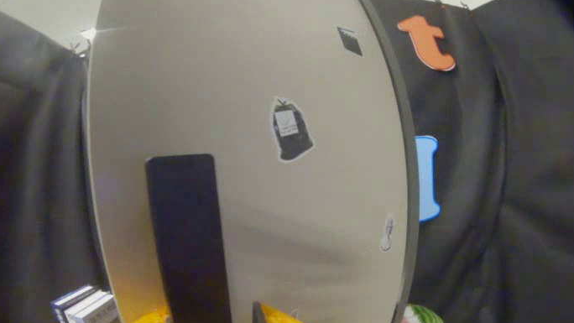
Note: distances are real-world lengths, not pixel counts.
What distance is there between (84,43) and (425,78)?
134.8 centimetres

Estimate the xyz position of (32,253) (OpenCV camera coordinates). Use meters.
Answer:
(-0.690, 0.272, 0.469)

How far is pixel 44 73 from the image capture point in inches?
23.81

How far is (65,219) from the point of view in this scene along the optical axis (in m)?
0.656

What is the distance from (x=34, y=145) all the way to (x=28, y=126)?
0.075 meters

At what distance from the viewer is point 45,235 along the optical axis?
54.7 cm

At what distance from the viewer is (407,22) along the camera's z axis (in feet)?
2.679

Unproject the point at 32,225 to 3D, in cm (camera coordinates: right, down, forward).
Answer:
(-70.3, 18.2, 50.2)

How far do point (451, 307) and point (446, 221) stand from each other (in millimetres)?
442

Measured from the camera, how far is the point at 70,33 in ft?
4.423

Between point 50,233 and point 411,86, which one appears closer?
point 50,233

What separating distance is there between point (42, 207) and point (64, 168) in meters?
0.191

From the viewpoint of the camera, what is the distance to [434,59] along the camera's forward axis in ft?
2.658

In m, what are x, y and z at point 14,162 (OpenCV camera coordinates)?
(-0.722, -0.033, 0.472)

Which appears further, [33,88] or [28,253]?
[33,88]

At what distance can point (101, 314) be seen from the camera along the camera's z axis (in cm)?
40.3

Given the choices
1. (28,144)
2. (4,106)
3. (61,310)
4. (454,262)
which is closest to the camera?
(61,310)

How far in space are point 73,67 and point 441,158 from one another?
1.385 m

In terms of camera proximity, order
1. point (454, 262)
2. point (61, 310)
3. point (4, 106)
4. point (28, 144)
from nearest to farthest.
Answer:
point (61, 310)
point (4, 106)
point (28, 144)
point (454, 262)

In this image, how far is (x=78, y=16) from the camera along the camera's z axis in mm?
1312

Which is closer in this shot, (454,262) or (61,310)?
(61,310)

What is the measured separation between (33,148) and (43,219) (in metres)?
0.252

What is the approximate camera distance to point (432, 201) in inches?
33.02
